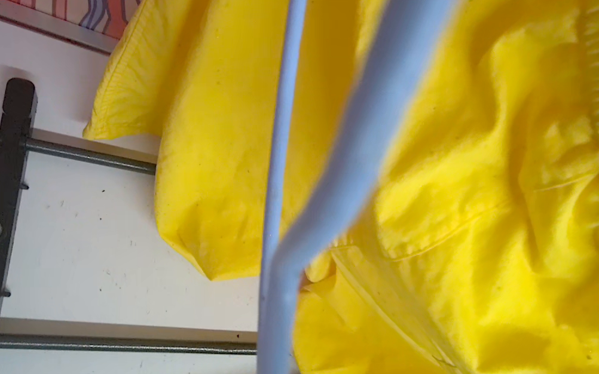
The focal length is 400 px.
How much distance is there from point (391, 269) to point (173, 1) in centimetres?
22.1

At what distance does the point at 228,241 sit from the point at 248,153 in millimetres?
96

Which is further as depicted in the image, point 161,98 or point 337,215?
point 161,98

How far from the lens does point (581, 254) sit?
0.182 metres

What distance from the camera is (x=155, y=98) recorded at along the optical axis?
0.380 m

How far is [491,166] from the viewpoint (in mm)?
187

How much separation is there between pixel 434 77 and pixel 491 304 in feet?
0.348

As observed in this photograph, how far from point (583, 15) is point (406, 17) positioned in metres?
0.127

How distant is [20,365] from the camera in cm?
34.2

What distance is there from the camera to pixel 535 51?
16.3cm

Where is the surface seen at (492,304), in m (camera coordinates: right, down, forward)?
(0.093, 0.055, 0.205)

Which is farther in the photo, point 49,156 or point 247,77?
point 49,156

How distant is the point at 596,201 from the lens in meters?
0.164

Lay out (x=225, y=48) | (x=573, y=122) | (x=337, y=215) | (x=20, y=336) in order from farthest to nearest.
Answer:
(x=20, y=336), (x=225, y=48), (x=573, y=122), (x=337, y=215)

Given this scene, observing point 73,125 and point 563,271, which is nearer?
point 563,271

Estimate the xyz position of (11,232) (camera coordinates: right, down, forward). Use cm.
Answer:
(-28.0, 4.1, 35.8)

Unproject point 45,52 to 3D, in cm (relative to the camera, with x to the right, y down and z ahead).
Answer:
(-29.3, -14.5, 44.3)

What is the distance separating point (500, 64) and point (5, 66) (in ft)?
1.561

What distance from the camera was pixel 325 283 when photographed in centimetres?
46.5

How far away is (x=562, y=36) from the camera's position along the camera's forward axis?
15.4 cm

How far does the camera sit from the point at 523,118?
0.174 meters

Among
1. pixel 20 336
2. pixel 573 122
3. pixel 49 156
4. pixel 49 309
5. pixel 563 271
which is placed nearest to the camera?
pixel 573 122

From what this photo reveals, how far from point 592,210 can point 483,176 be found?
0.040 m
